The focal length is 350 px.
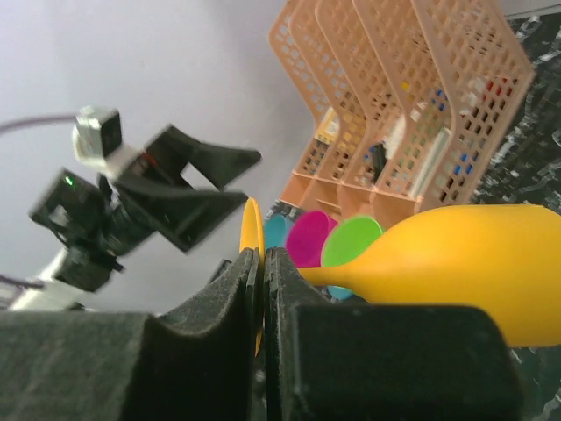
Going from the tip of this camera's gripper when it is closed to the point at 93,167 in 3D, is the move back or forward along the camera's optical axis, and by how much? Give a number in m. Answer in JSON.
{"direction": "forward", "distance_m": 0.191}

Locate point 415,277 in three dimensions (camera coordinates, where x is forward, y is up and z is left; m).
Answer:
(0.161, -0.030, -0.063)

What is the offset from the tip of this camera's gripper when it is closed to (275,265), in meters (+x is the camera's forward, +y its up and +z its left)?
(-0.037, 0.000, -0.006)

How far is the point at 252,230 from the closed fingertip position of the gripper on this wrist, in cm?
1.5

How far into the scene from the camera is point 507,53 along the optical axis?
45.1 cm

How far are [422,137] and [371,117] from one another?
0.092 m

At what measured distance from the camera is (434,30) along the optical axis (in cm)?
38.3

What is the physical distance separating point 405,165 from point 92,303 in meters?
0.797

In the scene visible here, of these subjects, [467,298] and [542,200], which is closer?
[467,298]

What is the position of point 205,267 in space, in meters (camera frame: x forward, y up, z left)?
(0.938, -0.147, 0.206)

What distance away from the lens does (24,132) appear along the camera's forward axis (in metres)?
0.677

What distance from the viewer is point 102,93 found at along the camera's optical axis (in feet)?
2.315

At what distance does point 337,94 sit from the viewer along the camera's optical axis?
624mm

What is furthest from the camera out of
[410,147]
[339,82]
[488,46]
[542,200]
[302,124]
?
[302,124]

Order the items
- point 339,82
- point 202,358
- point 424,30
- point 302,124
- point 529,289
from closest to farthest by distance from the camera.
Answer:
1. point 202,358
2. point 529,289
3. point 424,30
4. point 339,82
5. point 302,124

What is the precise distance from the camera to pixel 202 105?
787 mm

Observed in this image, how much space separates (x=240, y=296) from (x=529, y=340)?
143 mm

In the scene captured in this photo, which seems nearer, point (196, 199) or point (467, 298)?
point (467, 298)

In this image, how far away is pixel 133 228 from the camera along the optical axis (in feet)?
1.284

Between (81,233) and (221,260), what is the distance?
22.47 inches

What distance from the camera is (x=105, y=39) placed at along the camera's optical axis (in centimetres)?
67.4

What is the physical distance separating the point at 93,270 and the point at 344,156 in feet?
1.506

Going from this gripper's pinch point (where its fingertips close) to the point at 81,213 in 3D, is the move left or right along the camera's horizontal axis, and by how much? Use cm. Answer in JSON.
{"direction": "left", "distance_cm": 21.1}

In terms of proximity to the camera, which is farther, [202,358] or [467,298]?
[467,298]

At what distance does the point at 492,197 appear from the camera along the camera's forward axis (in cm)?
45.1

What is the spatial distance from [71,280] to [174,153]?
0.215m

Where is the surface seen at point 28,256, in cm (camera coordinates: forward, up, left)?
(75.4, -9.5, 55.9)
